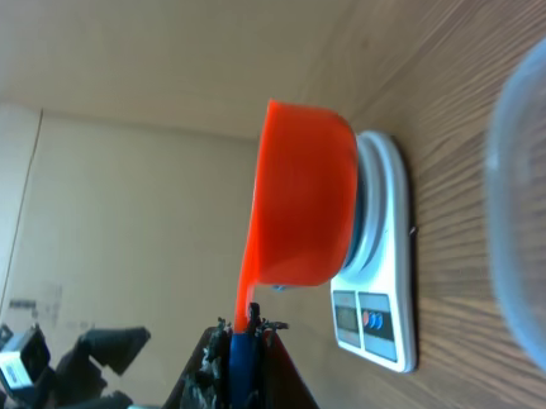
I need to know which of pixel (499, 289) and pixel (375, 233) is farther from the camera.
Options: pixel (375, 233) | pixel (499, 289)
pixel (375, 233)
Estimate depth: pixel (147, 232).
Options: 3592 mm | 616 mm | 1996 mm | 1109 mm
1109 mm
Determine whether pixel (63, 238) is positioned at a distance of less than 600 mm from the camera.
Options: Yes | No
No
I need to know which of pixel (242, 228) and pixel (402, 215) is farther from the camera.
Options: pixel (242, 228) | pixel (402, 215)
pixel (242, 228)
